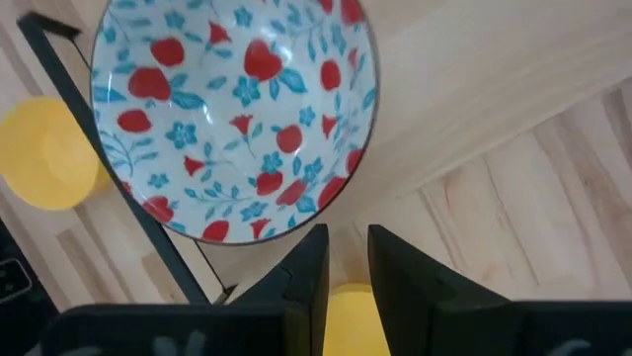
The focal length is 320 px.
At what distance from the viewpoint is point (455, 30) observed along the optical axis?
0.187 meters

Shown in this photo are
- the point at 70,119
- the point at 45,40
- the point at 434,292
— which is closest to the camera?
the point at 434,292

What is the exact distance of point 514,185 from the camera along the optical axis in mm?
332

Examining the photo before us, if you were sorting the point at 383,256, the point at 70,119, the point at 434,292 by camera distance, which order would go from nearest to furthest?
1. the point at 434,292
2. the point at 383,256
3. the point at 70,119

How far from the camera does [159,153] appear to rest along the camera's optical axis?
0.492ft

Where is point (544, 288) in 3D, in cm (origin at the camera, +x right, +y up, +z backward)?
(24.6, -11.8, -34.3)

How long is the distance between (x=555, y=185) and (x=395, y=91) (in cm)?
24.7

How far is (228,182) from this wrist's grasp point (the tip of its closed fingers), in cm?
7.5

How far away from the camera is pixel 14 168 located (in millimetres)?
345

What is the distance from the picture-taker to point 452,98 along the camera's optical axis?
7.57 inches

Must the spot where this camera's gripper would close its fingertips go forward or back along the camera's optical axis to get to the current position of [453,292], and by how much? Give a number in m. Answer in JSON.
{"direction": "back", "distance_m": 0.048}

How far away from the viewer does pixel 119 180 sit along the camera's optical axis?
0.136 m

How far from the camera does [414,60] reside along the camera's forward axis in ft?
0.628

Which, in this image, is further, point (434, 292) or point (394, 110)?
point (394, 110)

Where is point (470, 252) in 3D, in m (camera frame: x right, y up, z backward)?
(0.167, -0.080, -0.347)

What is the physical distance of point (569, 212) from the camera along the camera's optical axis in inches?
13.00

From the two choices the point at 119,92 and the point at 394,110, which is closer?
the point at 119,92

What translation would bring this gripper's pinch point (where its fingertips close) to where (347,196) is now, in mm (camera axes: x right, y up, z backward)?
(9, 7, -98)

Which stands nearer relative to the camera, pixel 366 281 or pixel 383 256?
pixel 383 256

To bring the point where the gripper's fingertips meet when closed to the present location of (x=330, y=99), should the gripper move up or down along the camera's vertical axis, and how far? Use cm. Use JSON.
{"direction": "up", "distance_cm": 5.5}

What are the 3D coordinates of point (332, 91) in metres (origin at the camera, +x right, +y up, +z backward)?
(0.007, 0.040, -0.148)

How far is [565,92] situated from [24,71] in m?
0.527

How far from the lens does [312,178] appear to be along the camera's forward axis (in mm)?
141

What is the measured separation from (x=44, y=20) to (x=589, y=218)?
0.484m

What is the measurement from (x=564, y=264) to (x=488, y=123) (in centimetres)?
25.0

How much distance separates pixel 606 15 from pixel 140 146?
0.840 ft

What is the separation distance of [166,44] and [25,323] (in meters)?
0.454
